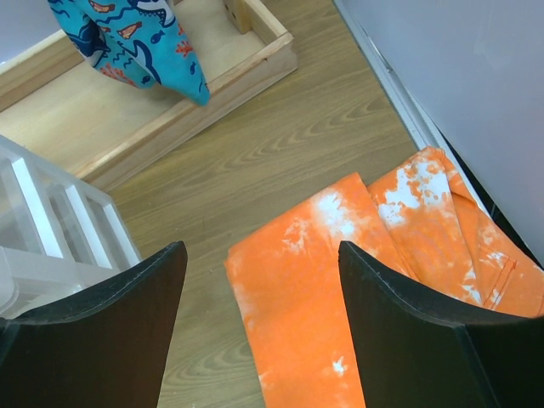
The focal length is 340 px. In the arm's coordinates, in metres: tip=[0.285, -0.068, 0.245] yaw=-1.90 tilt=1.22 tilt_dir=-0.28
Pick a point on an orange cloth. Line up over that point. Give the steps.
Orange cloth: at (416, 220)
Where the gripper would land: (297, 292)
Error right in the image ≈ 0.123 m
Error up in the image ≈ 0.065 m
Image right, in the arm's axes = (cos(yaw), sin(yaw)) = (cos(-1.90), sin(-1.90)) = (-0.323, -0.946)
Image up, in the arm's axes = (-sin(yaw), cos(yaw)) = (0.946, -0.323)
Move = error right × image right + error up × image up = 0.123 × (-0.323, -0.946) + 0.065 × (0.946, -0.323) = (0.022, -0.137) m
Target = tip + move = (0.285, -0.068) + (0.022, -0.137) = (0.307, -0.205) m
Distance to move = √(0.022² + (-0.137)²) = 0.139 m
Lined up before the move (within 0.02 m)? 0.139 ≥ 0.02, so no
